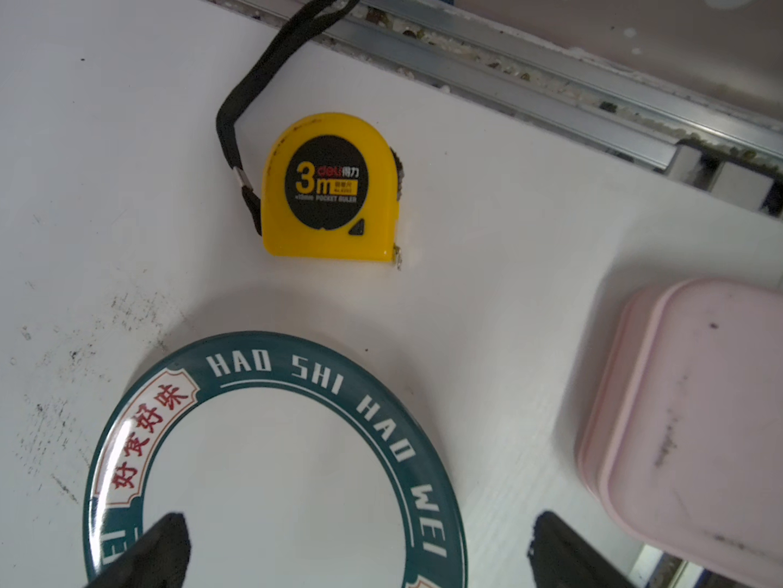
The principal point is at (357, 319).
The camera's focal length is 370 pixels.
Operator: Where does the yellow tape measure lie, in inches, relative to the point between the gripper's closed fingertips? Use camera axes x right, y down, z forward.
Robot: (-0.4, -3.9, 2.0)
